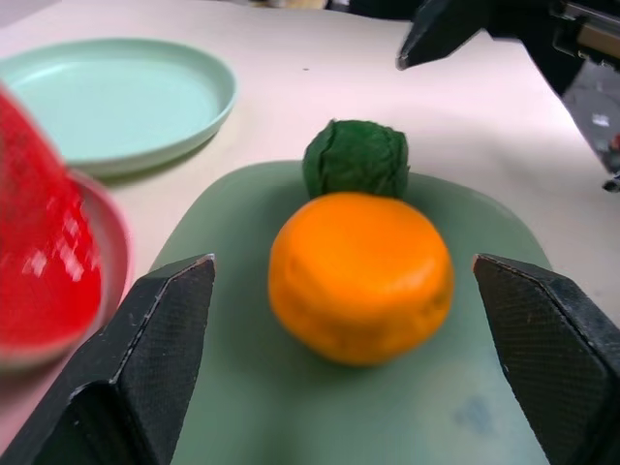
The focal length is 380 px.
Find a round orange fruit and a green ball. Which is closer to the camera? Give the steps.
Round orange fruit: at (362, 273), depth ~ 13.4 cm
Green ball: at (354, 155), depth ~ 19.1 cm
Depths: 13.4 < 19.1
Closer to the camera: round orange fruit
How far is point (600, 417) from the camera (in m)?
0.059
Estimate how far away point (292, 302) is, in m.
0.138
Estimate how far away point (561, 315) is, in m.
0.067
